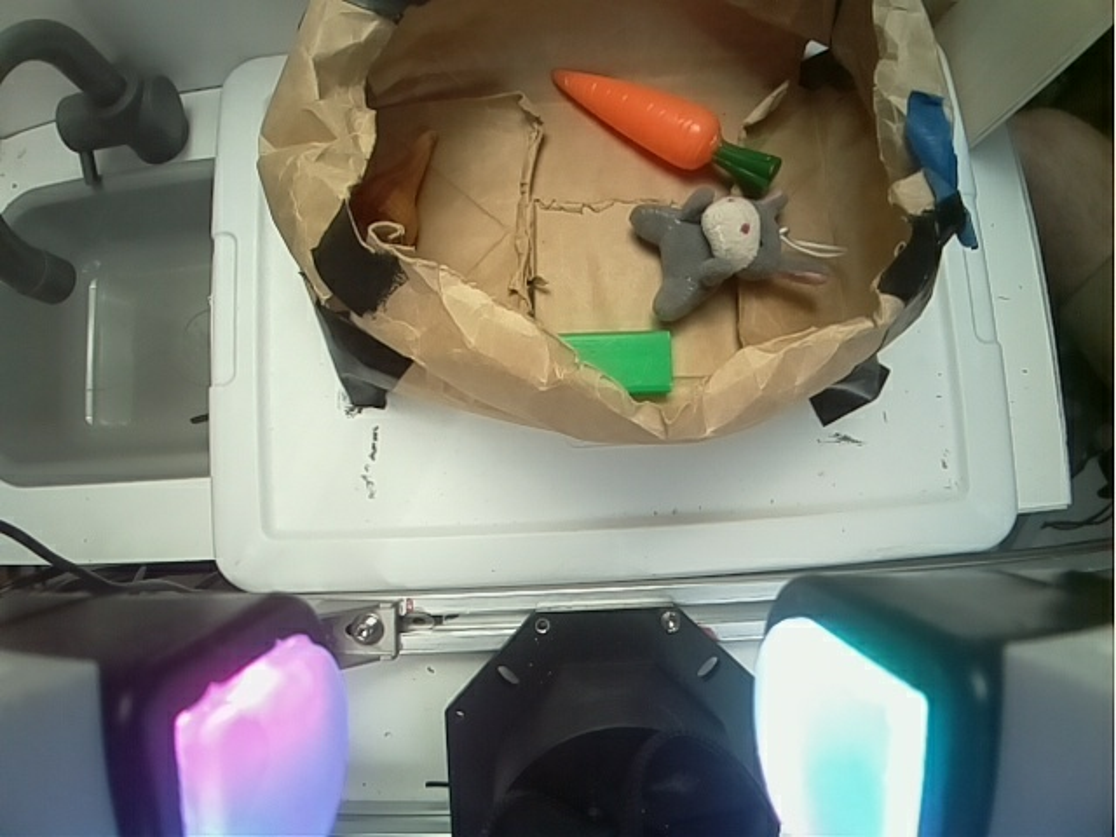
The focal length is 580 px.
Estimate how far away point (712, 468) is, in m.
0.289
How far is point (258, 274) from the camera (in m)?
0.306
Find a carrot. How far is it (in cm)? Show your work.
Position in the image: (640, 115)
Endpoints: (650, 151), (677, 96)
Size in the image = sqrt((677 - 650)^2 + (151 - 96)^2) = 61 px
Physical size: about 2.9 cm
Depth = focal length * physical size / size in the image = 580 * 2.9 / 61 = 27.6 cm
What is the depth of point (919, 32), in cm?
19.5
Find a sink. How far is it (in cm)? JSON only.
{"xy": [96, 342], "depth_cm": 35.7}
